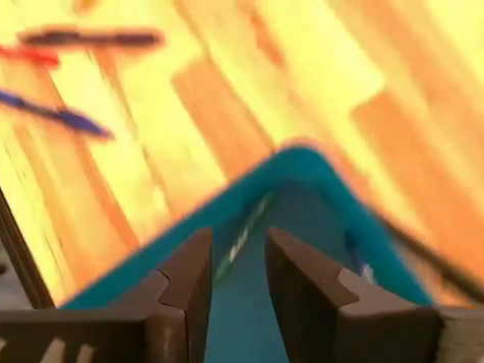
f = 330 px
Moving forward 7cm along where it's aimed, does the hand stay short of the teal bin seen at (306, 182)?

Yes.

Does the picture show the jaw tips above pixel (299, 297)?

Yes.

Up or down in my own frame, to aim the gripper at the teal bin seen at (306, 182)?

down

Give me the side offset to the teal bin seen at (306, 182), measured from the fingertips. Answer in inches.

2.3 to the right

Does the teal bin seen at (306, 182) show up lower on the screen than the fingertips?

No.

